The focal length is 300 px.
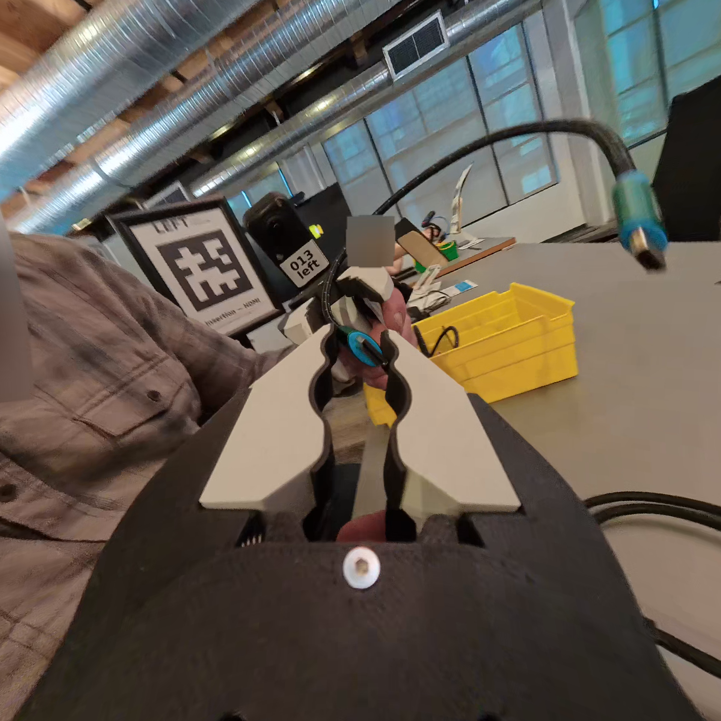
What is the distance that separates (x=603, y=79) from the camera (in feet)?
12.129

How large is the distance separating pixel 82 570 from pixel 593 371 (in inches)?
21.64

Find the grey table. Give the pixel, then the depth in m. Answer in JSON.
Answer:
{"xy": [624, 390], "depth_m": 0.345}

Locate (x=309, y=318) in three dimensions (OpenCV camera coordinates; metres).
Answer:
(-0.032, -0.026, 0.189)

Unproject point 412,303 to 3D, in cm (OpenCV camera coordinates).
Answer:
(25.2, -27.5, 145.3)

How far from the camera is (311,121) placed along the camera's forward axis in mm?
3876

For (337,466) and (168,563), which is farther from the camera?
(337,466)

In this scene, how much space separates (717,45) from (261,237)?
21.218 ft

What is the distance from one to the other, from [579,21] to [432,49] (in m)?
1.865

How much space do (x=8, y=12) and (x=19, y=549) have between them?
3.781 m

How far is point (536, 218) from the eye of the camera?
14.873ft

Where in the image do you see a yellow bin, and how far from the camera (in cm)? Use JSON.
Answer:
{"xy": [507, 343], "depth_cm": 38.5}

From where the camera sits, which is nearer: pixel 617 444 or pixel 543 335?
pixel 617 444

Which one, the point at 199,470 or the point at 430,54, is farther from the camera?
the point at 430,54

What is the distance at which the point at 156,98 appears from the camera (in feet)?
10.058

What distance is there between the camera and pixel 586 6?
3501 mm

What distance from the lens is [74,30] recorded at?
2028 millimetres

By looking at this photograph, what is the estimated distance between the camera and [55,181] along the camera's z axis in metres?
3.380

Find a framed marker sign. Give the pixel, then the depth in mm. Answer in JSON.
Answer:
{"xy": [202, 269], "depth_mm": 679}

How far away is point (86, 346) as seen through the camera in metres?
0.284
